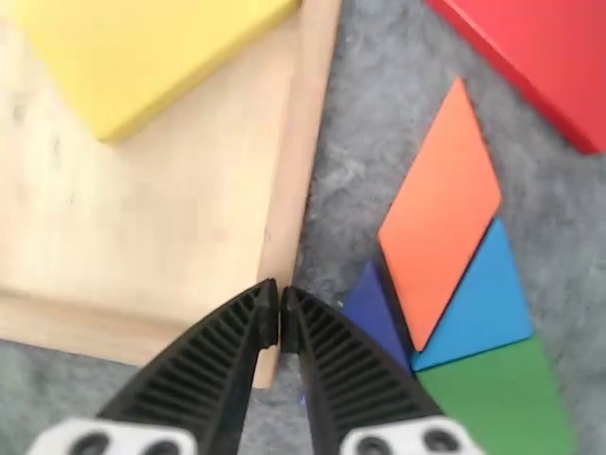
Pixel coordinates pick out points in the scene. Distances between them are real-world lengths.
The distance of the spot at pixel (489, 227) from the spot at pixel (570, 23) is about 5.8 cm.
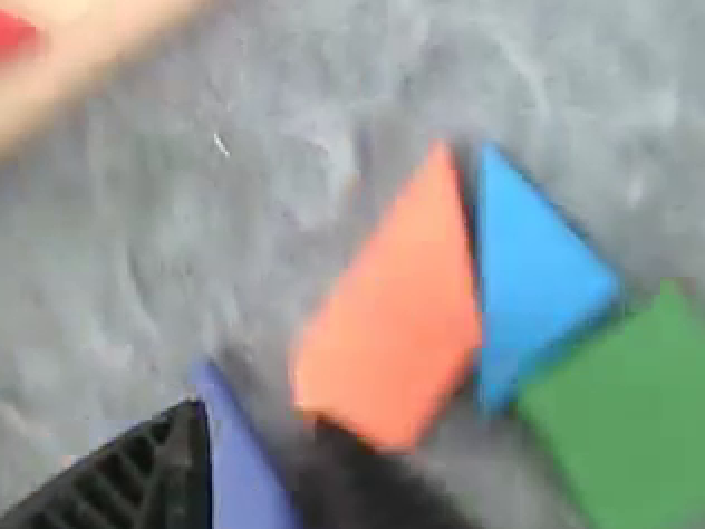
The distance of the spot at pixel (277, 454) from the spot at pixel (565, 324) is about 5.8 cm.
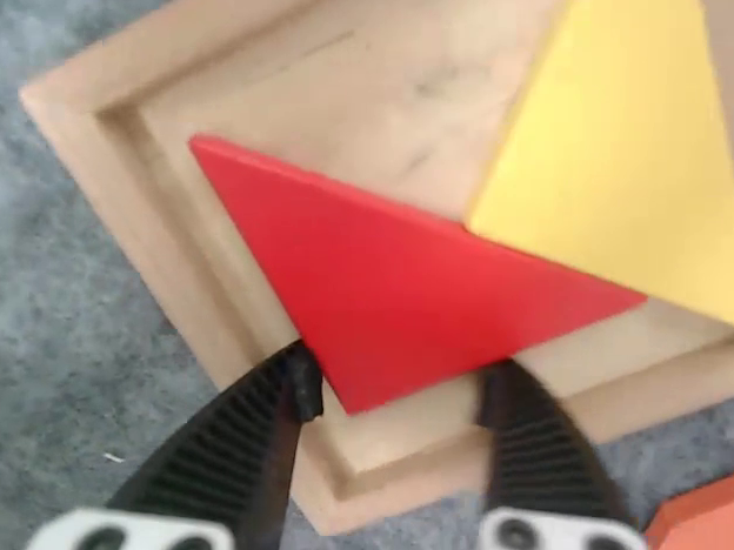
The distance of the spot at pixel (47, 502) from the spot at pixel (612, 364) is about 14.7 cm.
